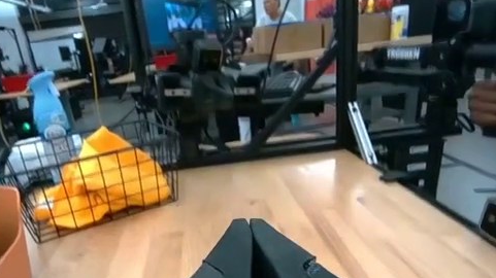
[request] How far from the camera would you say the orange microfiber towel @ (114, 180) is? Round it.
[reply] 0.57 m.
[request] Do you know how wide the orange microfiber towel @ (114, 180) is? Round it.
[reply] 0.13 m.
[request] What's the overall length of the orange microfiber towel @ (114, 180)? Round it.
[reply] 0.19 m.
